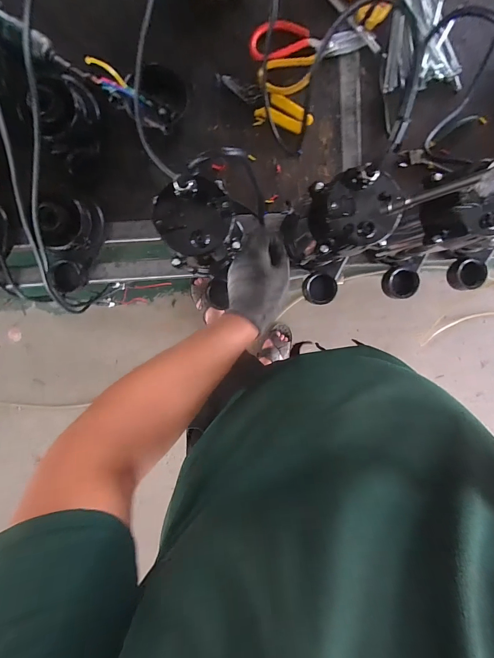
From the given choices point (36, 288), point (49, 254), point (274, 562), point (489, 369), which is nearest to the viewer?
point (274, 562)

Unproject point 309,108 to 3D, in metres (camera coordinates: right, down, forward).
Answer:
(0.107, -0.379, 0.565)

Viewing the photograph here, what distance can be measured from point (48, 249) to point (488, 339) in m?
1.62

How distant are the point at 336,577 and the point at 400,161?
2.084ft

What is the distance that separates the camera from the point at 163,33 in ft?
1.64

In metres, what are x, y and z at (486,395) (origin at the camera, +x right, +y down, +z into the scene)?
(1.079, 0.300, 1.482)

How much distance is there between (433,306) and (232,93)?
4.116 feet

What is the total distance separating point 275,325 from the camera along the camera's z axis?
1.38m

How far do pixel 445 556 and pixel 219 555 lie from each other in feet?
0.41

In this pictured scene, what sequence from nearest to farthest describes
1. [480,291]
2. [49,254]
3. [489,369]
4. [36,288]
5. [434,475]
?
[434,475]
[49,254]
[36,288]
[480,291]
[489,369]

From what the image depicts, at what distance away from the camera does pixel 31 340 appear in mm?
1327

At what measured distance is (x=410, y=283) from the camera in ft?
1.92

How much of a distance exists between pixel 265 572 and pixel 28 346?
1.46m

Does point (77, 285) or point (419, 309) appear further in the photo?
point (419, 309)

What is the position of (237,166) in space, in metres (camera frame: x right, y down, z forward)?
(-0.017, -0.282, 0.570)

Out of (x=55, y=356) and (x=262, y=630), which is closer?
(x=262, y=630)

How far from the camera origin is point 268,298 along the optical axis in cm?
44.4

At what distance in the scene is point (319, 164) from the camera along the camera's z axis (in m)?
0.58

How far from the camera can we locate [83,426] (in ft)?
0.98

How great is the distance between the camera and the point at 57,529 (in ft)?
0.69

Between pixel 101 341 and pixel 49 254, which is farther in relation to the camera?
pixel 101 341

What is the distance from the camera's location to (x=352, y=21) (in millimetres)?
553

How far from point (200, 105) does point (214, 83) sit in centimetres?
4.5
